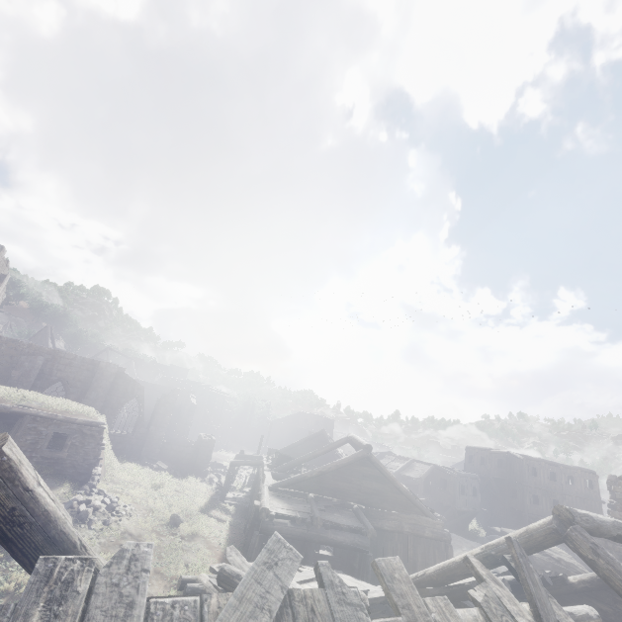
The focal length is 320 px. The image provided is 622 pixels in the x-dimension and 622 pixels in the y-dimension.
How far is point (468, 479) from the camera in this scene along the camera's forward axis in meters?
31.4

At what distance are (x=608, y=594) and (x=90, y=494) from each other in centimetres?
1975

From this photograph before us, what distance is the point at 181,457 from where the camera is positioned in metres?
27.8

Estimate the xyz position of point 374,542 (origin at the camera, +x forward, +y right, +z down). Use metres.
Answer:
(14.70, 2.97, 10.91)

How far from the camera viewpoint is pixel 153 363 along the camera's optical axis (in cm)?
6562

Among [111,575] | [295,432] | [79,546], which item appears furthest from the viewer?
[295,432]

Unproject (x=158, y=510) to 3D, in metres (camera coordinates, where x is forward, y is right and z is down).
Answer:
(16.37, -7.93, 10.48)

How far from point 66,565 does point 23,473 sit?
3.04ft

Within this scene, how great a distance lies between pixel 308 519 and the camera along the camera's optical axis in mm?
12765

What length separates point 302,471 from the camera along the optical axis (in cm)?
2045

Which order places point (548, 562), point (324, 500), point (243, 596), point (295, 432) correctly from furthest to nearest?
point (295, 432), point (548, 562), point (324, 500), point (243, 596)

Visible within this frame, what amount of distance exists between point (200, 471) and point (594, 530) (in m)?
28.8

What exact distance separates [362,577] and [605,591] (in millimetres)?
7626

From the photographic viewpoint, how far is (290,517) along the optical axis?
1443cm

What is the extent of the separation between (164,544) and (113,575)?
15189 mm

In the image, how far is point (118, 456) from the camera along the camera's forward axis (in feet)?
80.6

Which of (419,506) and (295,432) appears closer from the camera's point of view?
(419,506)

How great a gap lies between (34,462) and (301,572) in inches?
585

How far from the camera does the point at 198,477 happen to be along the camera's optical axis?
1074 inches

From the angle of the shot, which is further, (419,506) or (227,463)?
(227,463)

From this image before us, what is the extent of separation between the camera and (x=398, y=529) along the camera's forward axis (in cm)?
1492

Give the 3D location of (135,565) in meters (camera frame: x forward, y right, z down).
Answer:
(2.52, -1.41, 2.06)

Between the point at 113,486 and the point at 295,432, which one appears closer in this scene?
the point at 113,486
